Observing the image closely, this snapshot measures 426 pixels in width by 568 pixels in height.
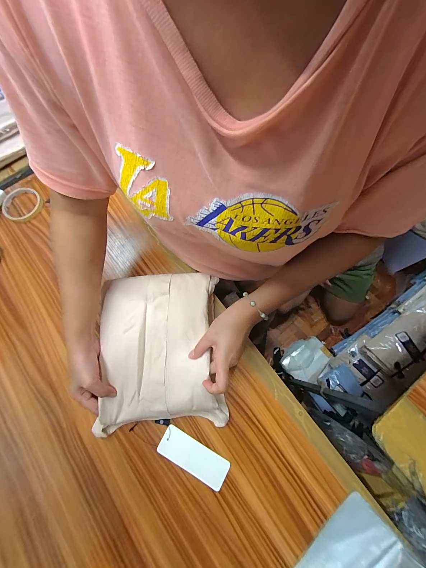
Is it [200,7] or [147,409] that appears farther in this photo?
[147,409]

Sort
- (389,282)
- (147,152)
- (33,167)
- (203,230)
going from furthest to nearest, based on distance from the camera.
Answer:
(389,282)
(33,167)
(203,230)
(147,152)

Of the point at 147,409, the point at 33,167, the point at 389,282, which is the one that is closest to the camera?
the point at 33,167

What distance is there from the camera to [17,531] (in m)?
0.36

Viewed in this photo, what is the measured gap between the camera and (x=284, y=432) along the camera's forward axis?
388 millimetres

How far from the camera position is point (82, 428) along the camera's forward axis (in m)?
0.40

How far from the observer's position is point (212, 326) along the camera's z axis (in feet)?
1.16

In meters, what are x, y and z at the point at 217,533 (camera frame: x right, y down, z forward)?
(0.007, 0.387, 0.353)

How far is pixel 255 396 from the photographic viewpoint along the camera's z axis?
0.41 m

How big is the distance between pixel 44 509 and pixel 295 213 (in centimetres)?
57.7

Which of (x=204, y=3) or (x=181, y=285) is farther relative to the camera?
(x=181, y=285)

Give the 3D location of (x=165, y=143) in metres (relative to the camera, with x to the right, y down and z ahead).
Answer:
(-0.039, -0.115, 0.186)

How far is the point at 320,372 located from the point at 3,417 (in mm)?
1190

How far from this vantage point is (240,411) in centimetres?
40.0

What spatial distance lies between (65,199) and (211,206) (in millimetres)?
234

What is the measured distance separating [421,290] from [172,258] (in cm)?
126.4

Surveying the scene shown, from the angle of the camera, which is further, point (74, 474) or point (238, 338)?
point (74, 474)

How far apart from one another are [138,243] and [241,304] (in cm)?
29.2

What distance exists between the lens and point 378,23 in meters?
0.11

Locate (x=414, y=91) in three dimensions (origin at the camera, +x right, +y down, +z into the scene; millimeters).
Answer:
(109, -104, 124)

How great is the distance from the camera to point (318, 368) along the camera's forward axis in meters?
1.16

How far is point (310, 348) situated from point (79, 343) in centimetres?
115.0

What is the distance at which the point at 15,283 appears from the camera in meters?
0.49
